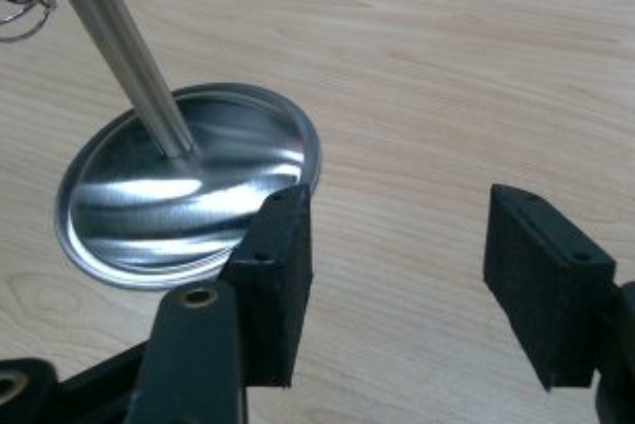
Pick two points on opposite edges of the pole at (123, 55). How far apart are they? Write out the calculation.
Real span ≈ 1.7 cm
Endpoints: (109, 63), (145, 44)
Span in pixels = √((145 − 109)² + (63 − 44)²) = 41 px
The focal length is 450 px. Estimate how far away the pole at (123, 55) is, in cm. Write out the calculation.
Depth = focal length × real span ÷ span in pixels = 450 × 1.7 ÷ 41 = 18.7 cm
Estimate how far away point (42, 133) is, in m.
0.28
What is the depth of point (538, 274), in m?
0.08
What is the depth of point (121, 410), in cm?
6.2
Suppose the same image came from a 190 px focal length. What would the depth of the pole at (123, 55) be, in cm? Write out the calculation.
Depth = focal length × real span ÷ span in pixels = 190 × 1.7 ÷ 41 = 7.9 cm
